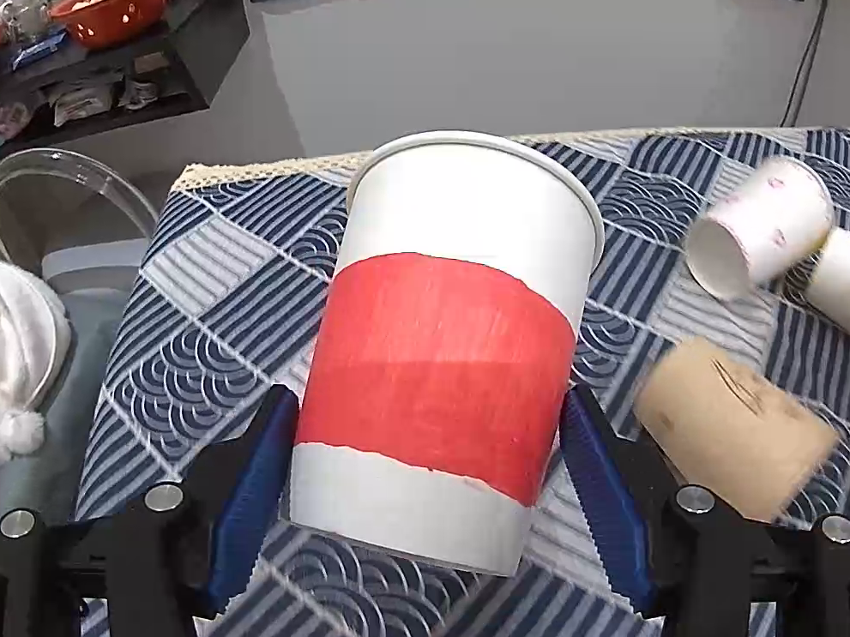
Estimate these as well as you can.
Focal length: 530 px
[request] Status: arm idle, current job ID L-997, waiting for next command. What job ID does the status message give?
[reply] The job ID is L-997.
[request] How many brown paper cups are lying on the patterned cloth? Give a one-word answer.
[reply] One
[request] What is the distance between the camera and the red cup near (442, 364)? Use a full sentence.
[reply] The camera sees the red cup near (442, 364) at a depth of 10 cm.
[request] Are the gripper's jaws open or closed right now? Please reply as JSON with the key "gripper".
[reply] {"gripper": "open"}
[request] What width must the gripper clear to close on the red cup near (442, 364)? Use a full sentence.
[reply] A gripper closing on the red cup near (442, 364) needs an opening of about 6 cm.
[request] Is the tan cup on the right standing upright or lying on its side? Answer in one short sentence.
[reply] The tan cup is lying on its side.
